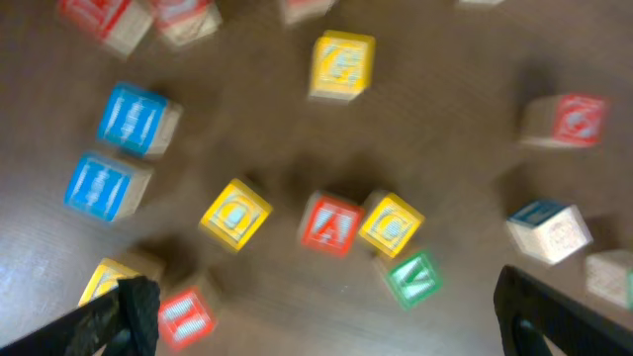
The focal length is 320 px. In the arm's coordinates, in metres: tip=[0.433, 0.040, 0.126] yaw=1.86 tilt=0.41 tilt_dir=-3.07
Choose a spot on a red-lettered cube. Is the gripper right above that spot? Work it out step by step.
Red-lettered cube: pixel (332, 217)
Going straight down, the gripper lands at: (298, 215)
Error right in the picture: about 0.020 m
Error up in the picture: about 0.004 m
Picture right, in the arm's axes = (cos(yaw), sin(yaw)) = (cos(1.86), sin(1.86)) = (-0.285, 0.958)
Picture up, in the arm's axes = (-sin(yaw), cos(yaw)) = (-0.958, -0.285)
Move = error right * picture right + error up * picture up = 0.020 * (-0.285, 0.958) + 0.004 * (-0.958, -0.285) = (-0.010, 0.018) m
Goal = tip + move = (0.433, 0.040) + (-0.010, 0.018) = (0.423, 0.058) m
Length of the move = sqrt((-0.010)^2 + 0.018^2) = 0.021 m
Lined up (within 0.02 m)? 0.021 >= 0.02, so no
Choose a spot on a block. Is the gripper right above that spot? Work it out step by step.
Block: pixel (546, 225)
Going straight down, the gripper lands at: (298, 215)
Error right in the picture: about 0.166 m
Error up in the picture: about -0.003 m
Picture right, in the arm's axes = (cos(yaw), sin(yaw)) = (cos(1.86), sin(1.86)) = (-0.285, 0.958)
Picture up, in the arm's axes = (-sin(yaw), cos(yaw)) = (-0.958, -0.285)
Move = error right * picture right + error up * picture up = 0.166 * (-0.285, 0.958) + (-0.003) * (-0.958, -0.285) = (-0.044, 0.160) m
Goal = tip + move = (0.433, 0.040) + (-0.044, 0.160) = (0.389, 0.200) m
Length of the move = sqrt((-0.044)^2 + 0.160^2) = 0.166 m
Lined up (within 0.02 m)? 0.166 >= 0.02, so no
